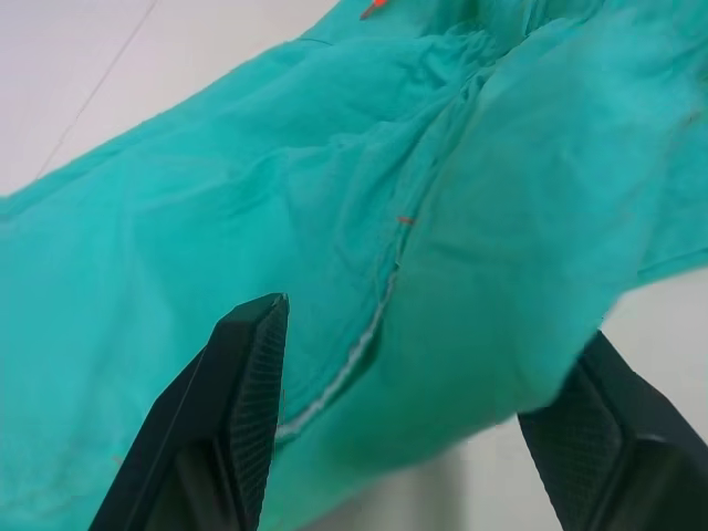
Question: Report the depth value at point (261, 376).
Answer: 7.8 cm, roughly.

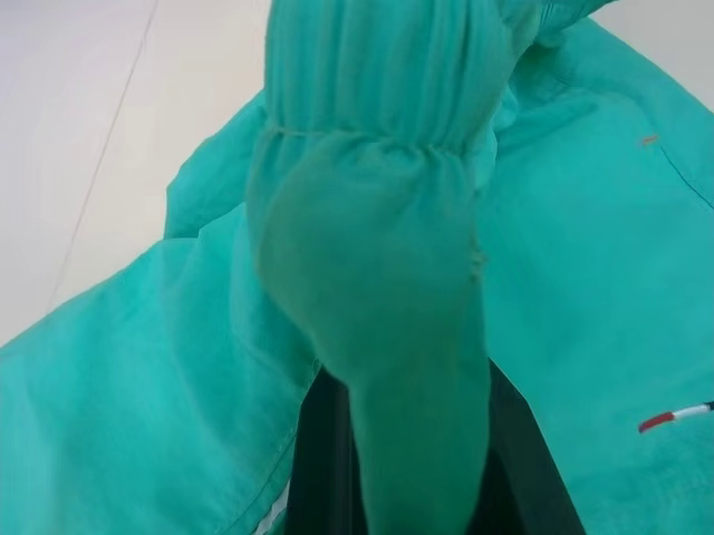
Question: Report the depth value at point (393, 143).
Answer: 6.6 cm, roughly.

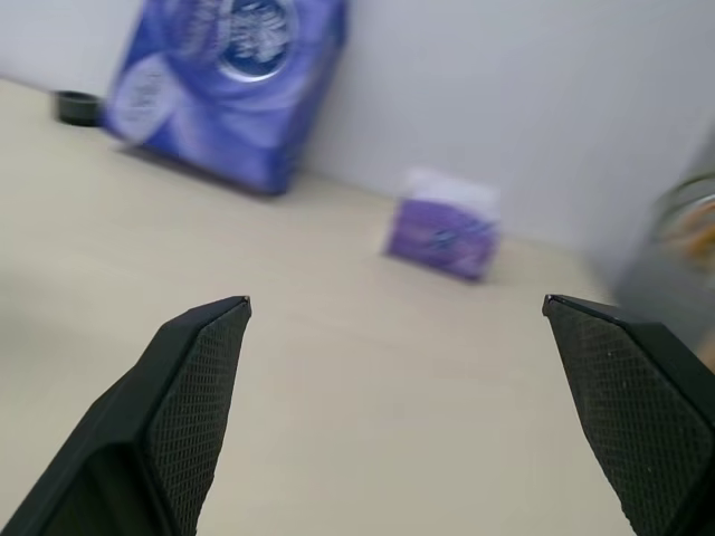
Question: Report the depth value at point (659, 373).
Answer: 6.7 cm, roughly.

